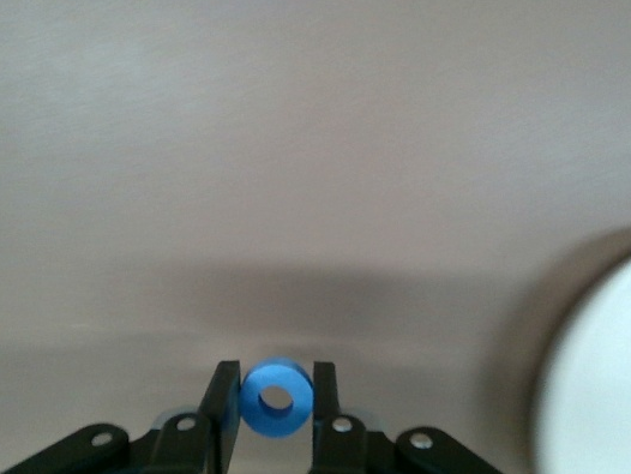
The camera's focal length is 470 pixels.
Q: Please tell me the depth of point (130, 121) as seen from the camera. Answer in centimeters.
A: Estimated at 19.9 centimeters.
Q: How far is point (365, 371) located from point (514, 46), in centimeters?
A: About 17.4 centimeters apart.
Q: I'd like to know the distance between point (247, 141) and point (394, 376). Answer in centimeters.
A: Best guess: 13.3 centimeters.
